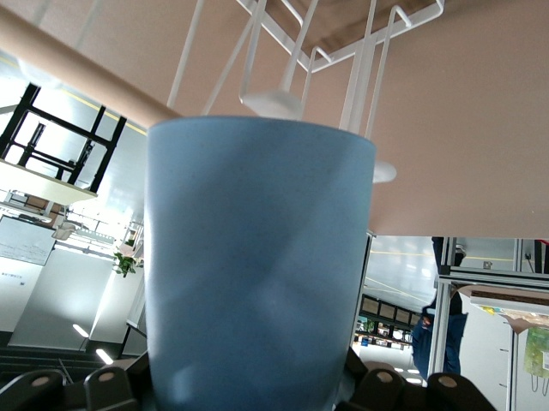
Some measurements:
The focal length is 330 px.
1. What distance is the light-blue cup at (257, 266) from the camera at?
87 millimeters
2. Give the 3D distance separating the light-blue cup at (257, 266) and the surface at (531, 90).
340 millimeters
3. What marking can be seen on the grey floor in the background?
a yellow line
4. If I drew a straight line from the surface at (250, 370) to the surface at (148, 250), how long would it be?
45 millimeters
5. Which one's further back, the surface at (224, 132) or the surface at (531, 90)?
the surface at (531, 90)
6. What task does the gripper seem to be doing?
moving a cup near a white wire rack
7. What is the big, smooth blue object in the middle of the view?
a cup
